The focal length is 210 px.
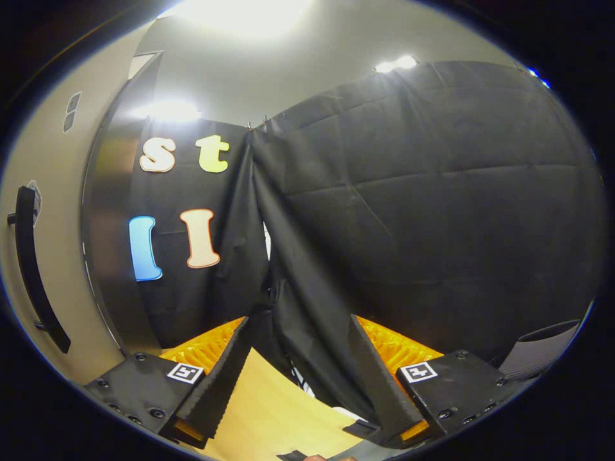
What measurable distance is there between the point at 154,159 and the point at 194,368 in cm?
101.4

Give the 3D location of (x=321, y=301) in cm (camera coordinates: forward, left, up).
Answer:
(74.0, -5.5, -31.1)

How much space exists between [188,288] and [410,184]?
0.965m

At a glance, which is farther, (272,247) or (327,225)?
(272,247)

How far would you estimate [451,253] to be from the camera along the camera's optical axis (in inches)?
18.43

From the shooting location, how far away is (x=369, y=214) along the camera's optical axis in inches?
24.98

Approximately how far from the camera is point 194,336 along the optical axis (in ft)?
2.338

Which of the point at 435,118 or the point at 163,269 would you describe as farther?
the point at 163,269

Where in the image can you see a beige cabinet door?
(50, 160)

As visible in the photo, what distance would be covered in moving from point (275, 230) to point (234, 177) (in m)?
0.445

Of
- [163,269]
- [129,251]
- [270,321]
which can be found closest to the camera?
[129,251]

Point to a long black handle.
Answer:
[33,268]

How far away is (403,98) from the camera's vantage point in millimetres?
511

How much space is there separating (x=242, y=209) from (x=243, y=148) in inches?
18.19

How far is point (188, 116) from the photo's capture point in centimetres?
85.8

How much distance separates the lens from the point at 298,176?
32.73 inches

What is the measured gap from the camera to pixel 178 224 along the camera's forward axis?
2.545 feet

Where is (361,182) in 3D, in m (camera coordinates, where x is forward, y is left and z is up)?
(0.646, -0.181, 0.180)

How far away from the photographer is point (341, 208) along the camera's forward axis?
0.694m
